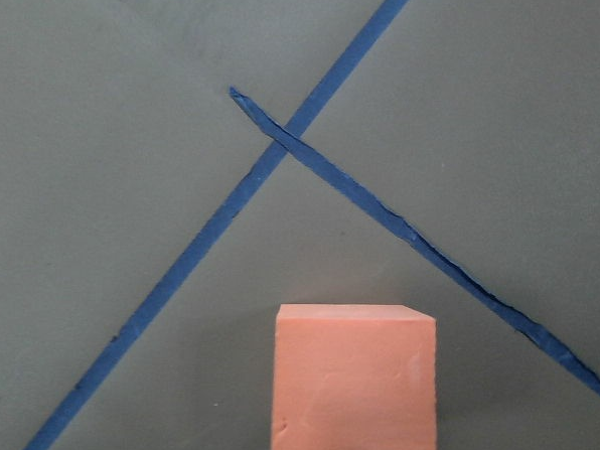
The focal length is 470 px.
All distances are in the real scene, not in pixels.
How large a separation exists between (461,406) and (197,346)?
134 millimetres

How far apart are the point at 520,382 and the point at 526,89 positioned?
14.9cm

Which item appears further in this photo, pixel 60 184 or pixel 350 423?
pixel 60 184

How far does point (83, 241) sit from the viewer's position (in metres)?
0.239

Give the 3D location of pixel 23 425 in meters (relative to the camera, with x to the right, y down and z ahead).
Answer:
(-0.139, 0.101, 0.232)

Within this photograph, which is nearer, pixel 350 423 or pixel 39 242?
pixel 350 423

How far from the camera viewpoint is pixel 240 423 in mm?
232

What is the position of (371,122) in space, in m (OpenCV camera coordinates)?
(0.037, -0.053, 0.243)

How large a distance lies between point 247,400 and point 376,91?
171 mm

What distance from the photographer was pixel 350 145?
242 mm

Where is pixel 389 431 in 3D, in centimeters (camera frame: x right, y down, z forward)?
(3.1, 7.3, 16.5)

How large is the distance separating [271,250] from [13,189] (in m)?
0.138

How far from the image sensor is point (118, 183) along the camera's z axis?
0.241 metres

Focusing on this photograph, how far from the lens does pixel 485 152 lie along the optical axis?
24.1cm

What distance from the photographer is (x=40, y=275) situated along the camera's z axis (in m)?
0.238

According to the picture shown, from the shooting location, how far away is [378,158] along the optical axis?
0.791 feet

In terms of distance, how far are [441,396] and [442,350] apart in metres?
0.022

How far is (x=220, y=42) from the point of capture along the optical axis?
24.7 cm

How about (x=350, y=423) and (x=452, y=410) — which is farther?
(x=452, y=410)

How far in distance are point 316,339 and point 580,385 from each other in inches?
5.97

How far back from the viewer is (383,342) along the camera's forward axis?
6.64 inches
